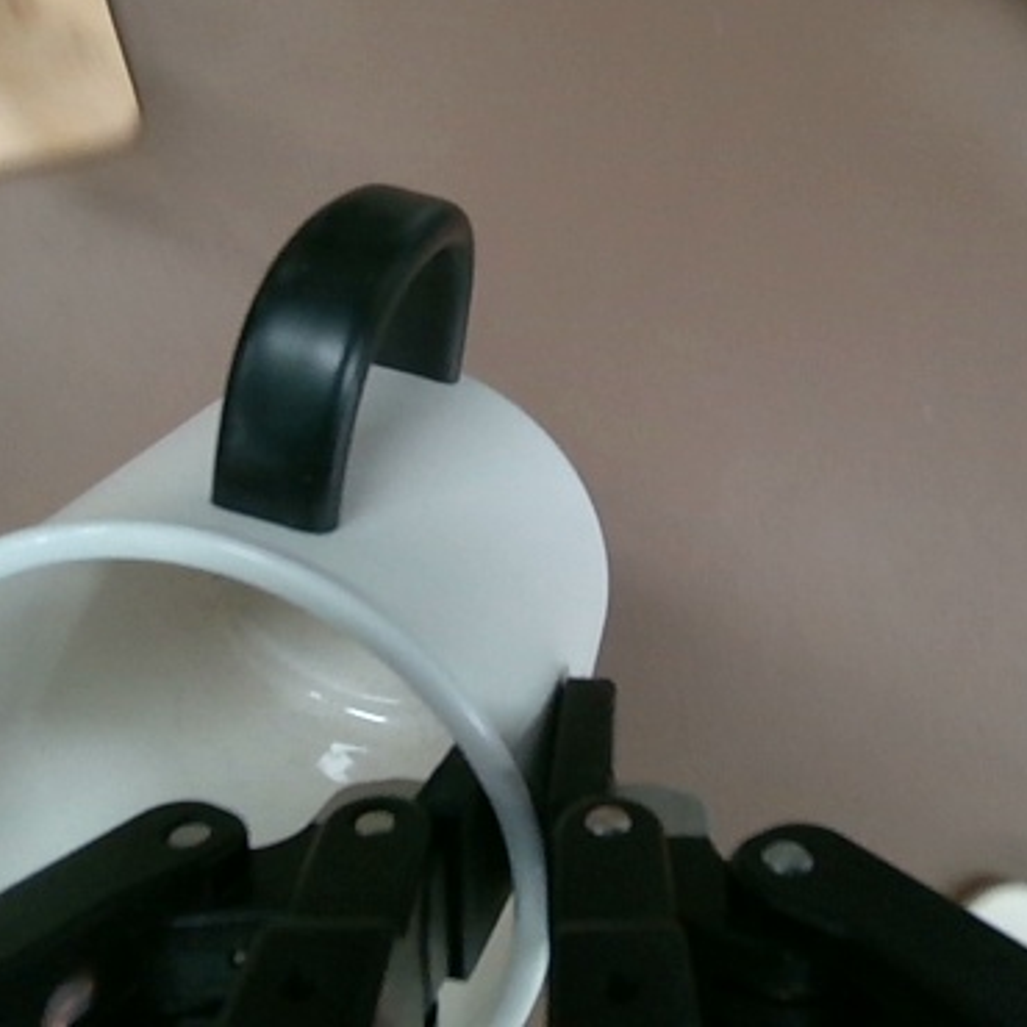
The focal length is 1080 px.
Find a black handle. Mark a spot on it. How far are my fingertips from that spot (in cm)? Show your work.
Where the fingertips would meet: at (540, 779), depth ≈ 16.4 cm
Black handle: at (367, 284), depth ≈ 13.2 cm
Ahead = object depth - fingertip depth = 13.2 - 16.4 = -3.2 cm
Right of the fingertips ≈ -1.9 cm
Down from the fingertips ≈ -7.3 cm
Total distance = sqrt(ahead^2 + right^2 + down^2) = sqrt((-3.2)^2 + (-1.9)^2 + (-7.3)^2) = 8.2 cm
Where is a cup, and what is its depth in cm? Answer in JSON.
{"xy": [306, 598], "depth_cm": 12.6}
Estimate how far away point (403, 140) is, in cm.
46.2
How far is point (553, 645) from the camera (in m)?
0.156
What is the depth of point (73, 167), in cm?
42.5
